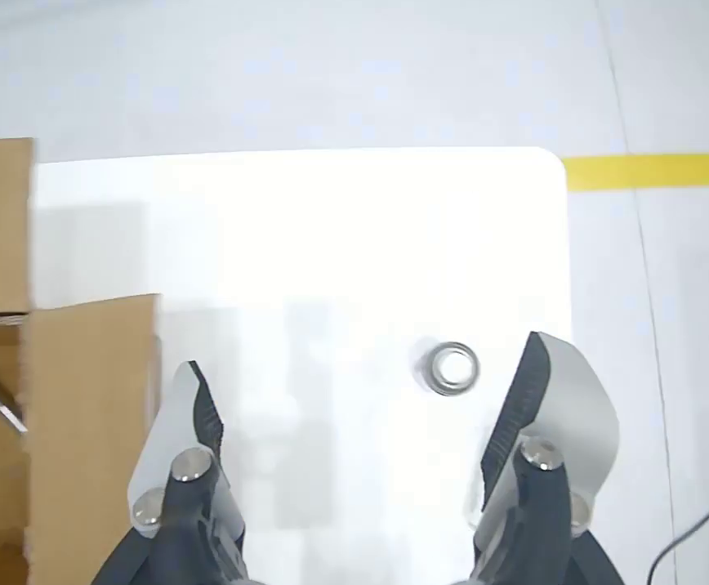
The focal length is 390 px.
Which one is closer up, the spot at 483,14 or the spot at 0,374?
the spot at 0,374
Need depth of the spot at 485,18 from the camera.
approx. 118.1 centimeters
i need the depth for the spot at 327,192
approx. 44.1 centimeters
